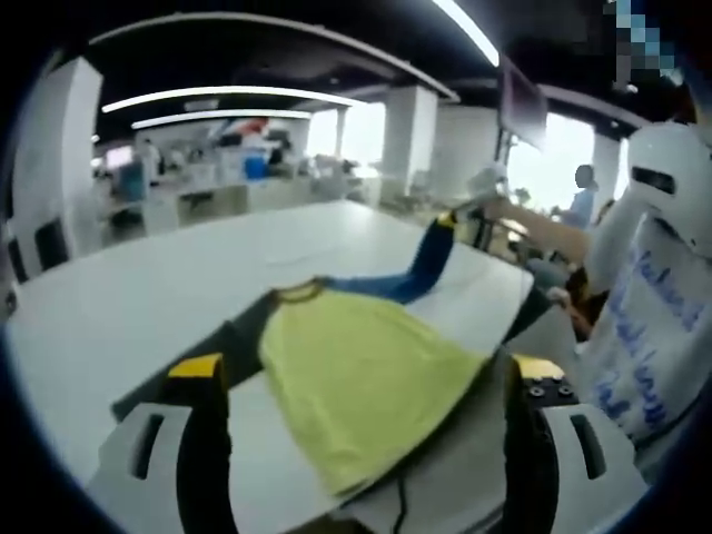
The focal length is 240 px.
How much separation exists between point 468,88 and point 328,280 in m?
5.14

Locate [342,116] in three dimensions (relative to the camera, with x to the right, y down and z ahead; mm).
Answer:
(-605, -3681, 5252)

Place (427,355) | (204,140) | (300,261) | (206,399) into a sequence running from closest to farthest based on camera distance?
1. (206,399)
2. (427,355)
3. (300,261)
4. (204,140)

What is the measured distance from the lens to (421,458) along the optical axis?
22.5cm

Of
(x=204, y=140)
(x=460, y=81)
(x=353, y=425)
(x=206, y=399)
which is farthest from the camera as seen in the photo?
(x=204, y=140)

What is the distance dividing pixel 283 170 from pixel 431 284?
2449mm

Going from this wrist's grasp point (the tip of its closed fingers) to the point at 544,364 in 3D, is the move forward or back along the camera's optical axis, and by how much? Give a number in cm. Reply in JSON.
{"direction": "back", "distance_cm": 4.2}

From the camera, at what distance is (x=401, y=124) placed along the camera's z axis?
4139 mm

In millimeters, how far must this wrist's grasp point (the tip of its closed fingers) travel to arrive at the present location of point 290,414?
237

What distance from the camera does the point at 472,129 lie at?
415.2cm

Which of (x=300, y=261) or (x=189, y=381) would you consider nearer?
(x=189, y=381)

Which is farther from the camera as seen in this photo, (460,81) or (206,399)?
(460,81)

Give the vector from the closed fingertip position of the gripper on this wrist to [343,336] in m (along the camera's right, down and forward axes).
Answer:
(-0.040, 0.094, 0.309)

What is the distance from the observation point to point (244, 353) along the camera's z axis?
1.169ft

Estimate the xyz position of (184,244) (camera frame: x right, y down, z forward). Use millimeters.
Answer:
(-697, -62, 713)

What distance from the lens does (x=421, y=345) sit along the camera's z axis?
1.395 feet

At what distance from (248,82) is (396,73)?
306.5 centimetres

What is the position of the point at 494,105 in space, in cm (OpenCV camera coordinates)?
(269.0, -324.1, 362.5)

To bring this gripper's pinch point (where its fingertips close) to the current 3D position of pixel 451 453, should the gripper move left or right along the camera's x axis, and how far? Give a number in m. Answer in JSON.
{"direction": "right", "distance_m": 0.120}

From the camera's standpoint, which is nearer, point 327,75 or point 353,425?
point 353,425

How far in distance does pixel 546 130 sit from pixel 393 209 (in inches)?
136.24

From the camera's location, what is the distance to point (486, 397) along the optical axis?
31.4 centimetres

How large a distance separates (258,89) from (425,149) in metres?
3.83

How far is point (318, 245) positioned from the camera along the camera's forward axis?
0.82m

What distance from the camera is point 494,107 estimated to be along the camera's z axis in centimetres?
364.2

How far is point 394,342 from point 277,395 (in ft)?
0.77

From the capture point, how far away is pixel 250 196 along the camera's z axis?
7.304 feet
